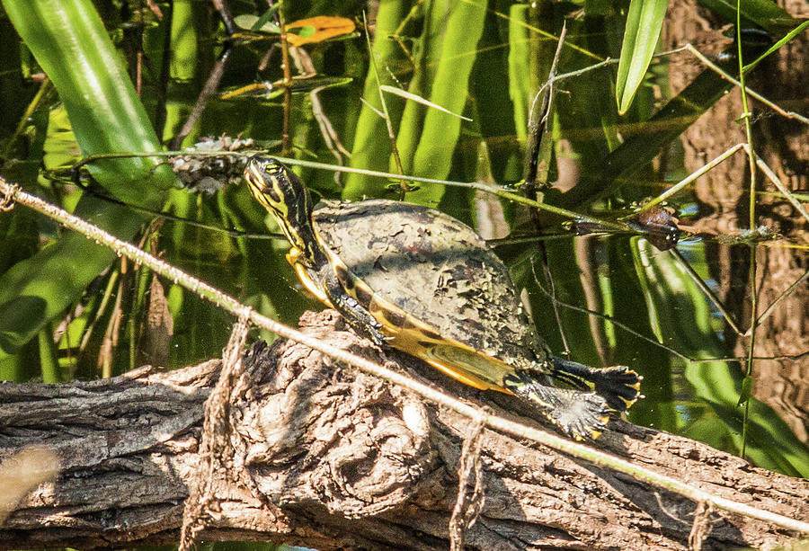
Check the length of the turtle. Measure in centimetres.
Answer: Approximately 30.0 centimetres
